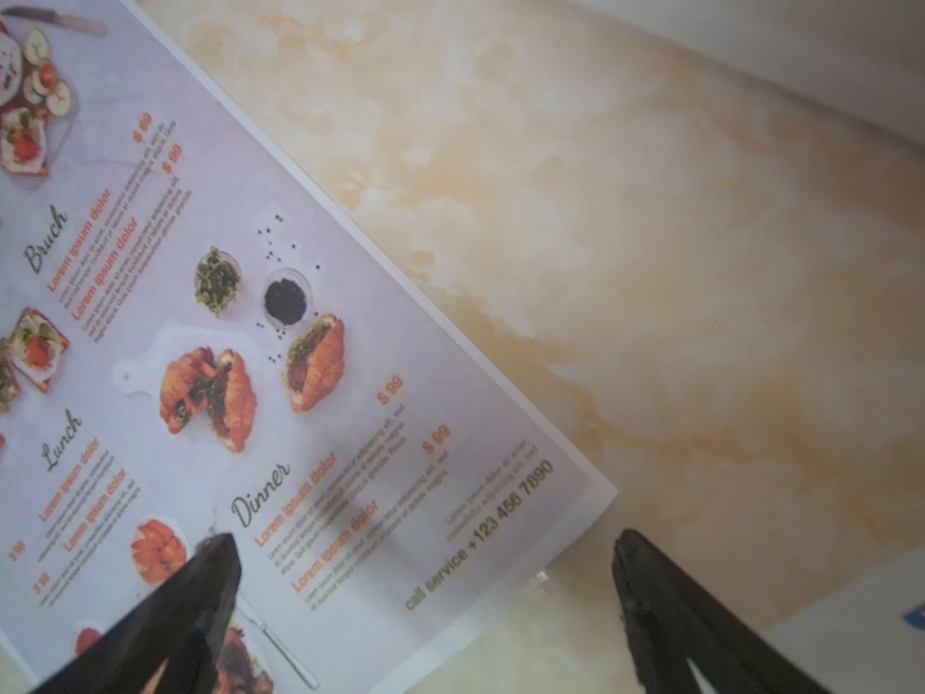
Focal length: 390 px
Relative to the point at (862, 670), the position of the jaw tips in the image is higher.
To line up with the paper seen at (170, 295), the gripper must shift left.
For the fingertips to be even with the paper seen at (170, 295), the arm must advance 6 cm.
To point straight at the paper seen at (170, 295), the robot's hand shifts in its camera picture up.
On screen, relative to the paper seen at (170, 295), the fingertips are lower.
